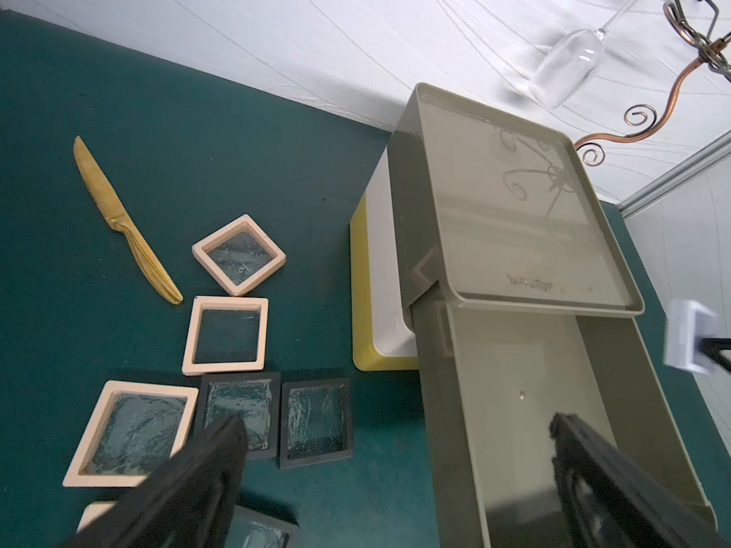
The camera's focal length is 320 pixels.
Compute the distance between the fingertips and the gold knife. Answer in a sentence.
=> Measured from the fingertips, the gold knife is 0.398 m away.
